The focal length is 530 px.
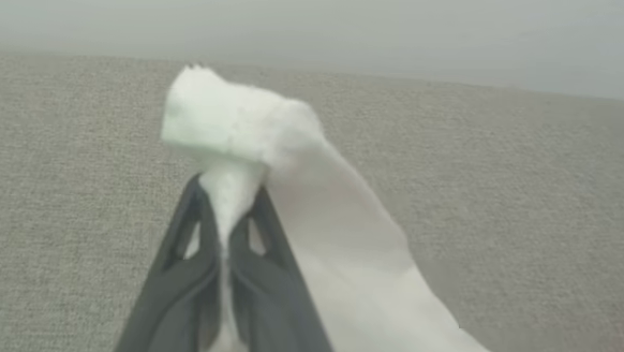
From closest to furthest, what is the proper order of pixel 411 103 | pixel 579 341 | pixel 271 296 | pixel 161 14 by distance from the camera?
1. pixel 271 296
2. pixel 579 341
3. pixel 411 103
4. pixel 161 14

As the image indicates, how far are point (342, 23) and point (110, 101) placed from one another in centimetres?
30.9

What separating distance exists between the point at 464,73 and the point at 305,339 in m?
0.594

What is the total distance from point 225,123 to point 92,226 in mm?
160

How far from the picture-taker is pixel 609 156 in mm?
357

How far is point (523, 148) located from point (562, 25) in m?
0.332

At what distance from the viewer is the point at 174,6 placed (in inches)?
19.55

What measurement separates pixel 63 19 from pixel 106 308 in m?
0.391

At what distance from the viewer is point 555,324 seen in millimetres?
233

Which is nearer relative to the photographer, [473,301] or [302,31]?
[473,301]

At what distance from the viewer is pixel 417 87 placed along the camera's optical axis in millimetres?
395

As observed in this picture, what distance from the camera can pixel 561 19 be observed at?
598 millimetres

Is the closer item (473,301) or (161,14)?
(473,301)

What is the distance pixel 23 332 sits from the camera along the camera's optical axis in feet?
0.581

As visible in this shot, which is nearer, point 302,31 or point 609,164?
point 609,164

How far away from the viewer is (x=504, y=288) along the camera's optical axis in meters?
0.243

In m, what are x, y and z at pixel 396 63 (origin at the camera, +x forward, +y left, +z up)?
(0.591, -0.092, 0.126)

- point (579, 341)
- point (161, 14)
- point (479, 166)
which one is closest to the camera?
point (579, 341)

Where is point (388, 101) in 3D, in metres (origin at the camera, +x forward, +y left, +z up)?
(0.366, -0.052, 0.052)

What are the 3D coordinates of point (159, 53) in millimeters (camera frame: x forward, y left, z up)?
(524, 157, 128)

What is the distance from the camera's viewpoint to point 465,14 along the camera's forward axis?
1.869 ft

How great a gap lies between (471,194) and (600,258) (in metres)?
0.066

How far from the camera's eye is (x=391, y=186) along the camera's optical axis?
0.282 meters
